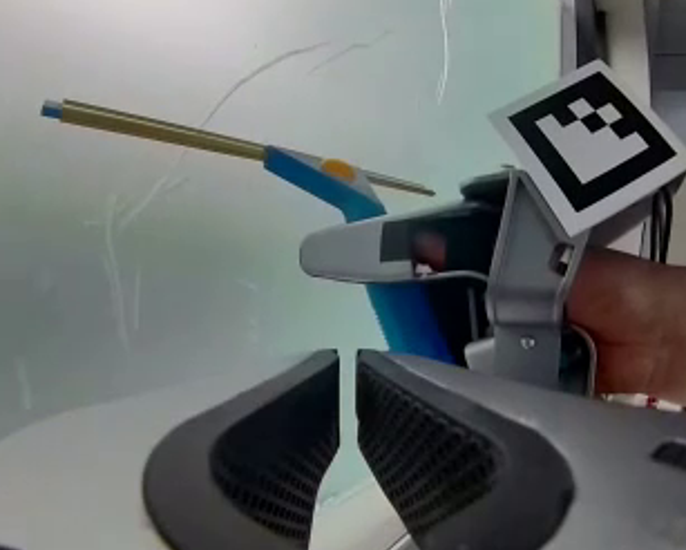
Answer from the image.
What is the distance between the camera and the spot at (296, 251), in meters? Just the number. 0.262
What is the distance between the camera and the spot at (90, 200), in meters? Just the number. 0.150
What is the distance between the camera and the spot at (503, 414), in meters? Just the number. 0.072
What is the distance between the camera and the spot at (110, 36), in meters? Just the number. 0.125
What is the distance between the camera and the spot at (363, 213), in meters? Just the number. 0.202
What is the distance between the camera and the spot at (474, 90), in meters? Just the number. 0.417
